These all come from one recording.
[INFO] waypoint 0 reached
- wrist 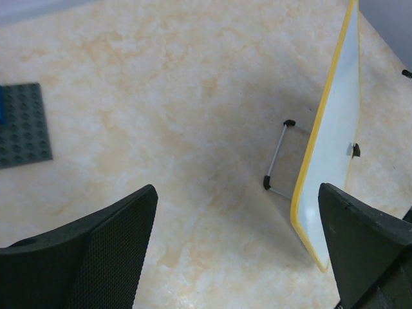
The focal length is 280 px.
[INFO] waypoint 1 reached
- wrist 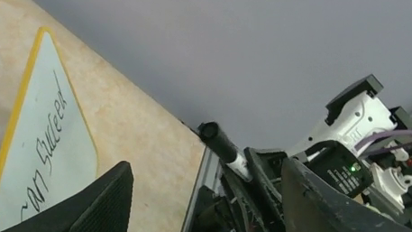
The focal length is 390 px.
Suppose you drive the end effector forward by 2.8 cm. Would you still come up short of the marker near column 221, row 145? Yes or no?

Yes.

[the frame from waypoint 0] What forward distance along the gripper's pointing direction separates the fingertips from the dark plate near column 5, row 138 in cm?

18.7

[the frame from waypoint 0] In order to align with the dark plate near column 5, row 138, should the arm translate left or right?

left

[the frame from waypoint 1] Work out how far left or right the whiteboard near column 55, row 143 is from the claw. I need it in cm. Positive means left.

18.3

